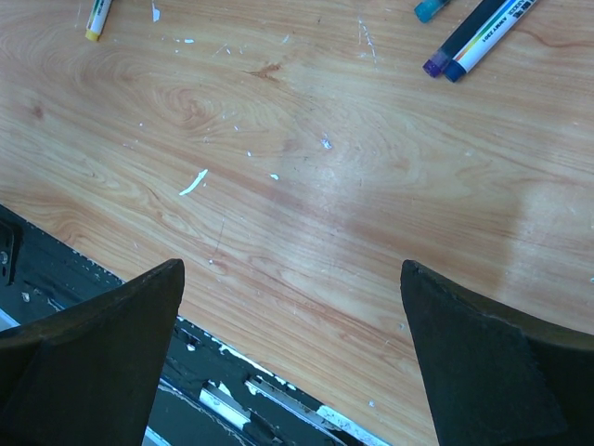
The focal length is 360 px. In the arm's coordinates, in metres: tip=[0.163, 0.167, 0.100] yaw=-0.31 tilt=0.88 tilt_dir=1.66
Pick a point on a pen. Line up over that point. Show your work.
Pen: at (467, 56)
Going straight down, the gripper lands at: (344, 241)
Error right in the picture ≈ 0.068 m
Error up in the picture ≈ 0.102 m
Picture right, in the arm's axes = (cos(yaw), sin(yaw)) = (cos(-0.31), sin(-0.31)) = (0.952, -0.305)
Picture up, in the arm's axes = (-sin(yaw), cos(yaw)) = (0.305, 0.952)
Move = error right * picture right + error up * picture up = 0.068 * (0.952, -0.305) + 0.102 * (0.305, 0.952) = (0.096, 0.076) m
New position = tip + move = (0.163, 0.167) + (0.096, 0.076) = (0.259, 0.243) m
Length of the move = sqrt(0.096^2 + 0.076^2) = 0.122 m
Lined up before the move (within 0.02 m)? 0.122 >= 0.02, so no
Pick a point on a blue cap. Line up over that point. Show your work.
Blue cap: at (455, 72)
Going straight down, the gripper lands at: (344, 241)
Error right in the picture ≈ 0.062 m
Error up in the picture ≈ 0.094 m
Picture right, in the arm's axes = (cos(yaw), sin(yaw)) = (cos(-0.31), sin(-0.31)) = (0.952, -0.305)
Picture up, in the arm's axes = (-sin(yaw), cos(yaw)) = (0.305, 0.952)
Move = error right * picture right + error up * picture up = 0.062 * (0.952, -0.305) + 0.094 * (0.305, 0.952) = (0.088, 0.071) m
New position = tip + move = (0.163, 0.167) + (0.088, 0.071) = (0.251, 0.238) m
Length of the move = sqrt(0.088^2 + 0.071^2) = 0.113 m
Lined up before the move (within 0.02 m)? 0.113 >= 0.02, so no
